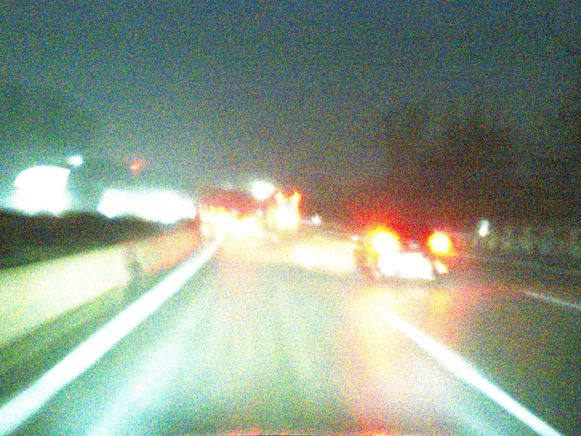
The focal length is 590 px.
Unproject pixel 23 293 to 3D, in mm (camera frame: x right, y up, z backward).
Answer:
(-3538, -948, -7680)

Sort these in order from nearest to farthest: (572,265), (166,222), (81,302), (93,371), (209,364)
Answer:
1. (93,371)
2. (209,364)
3. (81,302)
4. (572,265)
5. (166,222)

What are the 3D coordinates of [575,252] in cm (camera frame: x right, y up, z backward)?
(1651, -189, -3452)

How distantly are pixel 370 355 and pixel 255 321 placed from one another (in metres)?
2.28

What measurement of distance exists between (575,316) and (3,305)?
26.9ft

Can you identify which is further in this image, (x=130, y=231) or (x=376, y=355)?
(x=130, y=231)

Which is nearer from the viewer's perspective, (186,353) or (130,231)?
(186,353)

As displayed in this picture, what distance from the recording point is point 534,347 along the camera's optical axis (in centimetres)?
687

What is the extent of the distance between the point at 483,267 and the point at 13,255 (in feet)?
29.3

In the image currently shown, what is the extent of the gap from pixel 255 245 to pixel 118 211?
16.1m

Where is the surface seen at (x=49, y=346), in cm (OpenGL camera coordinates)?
(-273, -139, -657)

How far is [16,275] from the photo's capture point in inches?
297

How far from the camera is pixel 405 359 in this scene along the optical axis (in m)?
6.34

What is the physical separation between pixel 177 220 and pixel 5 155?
48.3 meters

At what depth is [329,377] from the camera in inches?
222

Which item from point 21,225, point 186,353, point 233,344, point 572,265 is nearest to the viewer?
point 186,353

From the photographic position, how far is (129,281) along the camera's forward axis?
1350 centimetres

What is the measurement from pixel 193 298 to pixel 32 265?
11.4ft

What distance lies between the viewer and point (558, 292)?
38.7 feet

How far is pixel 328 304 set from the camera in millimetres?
10081

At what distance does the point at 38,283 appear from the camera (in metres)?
8.21

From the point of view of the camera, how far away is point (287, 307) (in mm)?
9976
